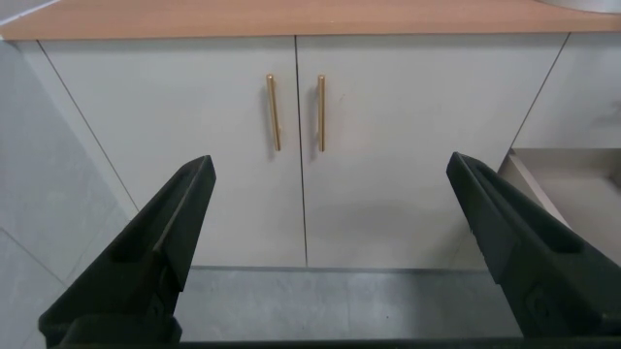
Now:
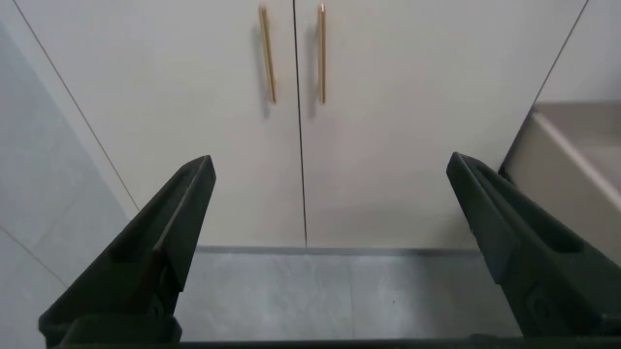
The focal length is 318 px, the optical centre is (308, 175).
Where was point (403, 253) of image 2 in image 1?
[398, 271]
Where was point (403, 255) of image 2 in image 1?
[398, 273]
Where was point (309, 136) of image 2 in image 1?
[309, 174]
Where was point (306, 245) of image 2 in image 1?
[306, 265]
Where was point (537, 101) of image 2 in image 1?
[514, 144]
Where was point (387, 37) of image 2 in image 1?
[379, 96]
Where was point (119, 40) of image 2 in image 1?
[142, 97]
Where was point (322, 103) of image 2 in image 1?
[322, 151]
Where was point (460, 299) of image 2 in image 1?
[449, 315]
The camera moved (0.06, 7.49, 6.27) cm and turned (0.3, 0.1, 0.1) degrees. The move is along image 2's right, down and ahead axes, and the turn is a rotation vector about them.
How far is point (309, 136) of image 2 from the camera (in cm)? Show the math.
Match in image 1: (309, 174)
Lens distortion: small
Without the rotation = (309, 174) rotated by (-0.3, -0.1, -0.1) degrees = (308, 176)
Shift in y = 176 − 136 = 40 px
Pixels from centre = 176 − 175 = 1 px
Depth = (focal length × move down − pixels from centre × move ahead) ÷ shift = (318 × 7.49 − 1 × 6.27) ÷ 40 = (2381.82 − 6.27) ÷ 40 = 2375.55 ÷ 40 = 59.4 cm
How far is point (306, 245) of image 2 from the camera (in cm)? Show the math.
Match in image 1: (306, 265)
Lens distortion: small
Without the rotation = (306, 265) rotated by (-0.3, -0.1, -0.1) degrees = (306, 267)
Shift in y = 267 − 245 = 22 px
Pixels from centre = 267 − 175 = 92 px
Depth = (focal length × move down − pixels from centre × move ahead) ÷ shift = (318 × 7.49 − 92 × 6.27) ÷ 22 = (2381.82 − 576.84) ÷ 22 = 1804.98 ÷ 22 = 82.0 cm
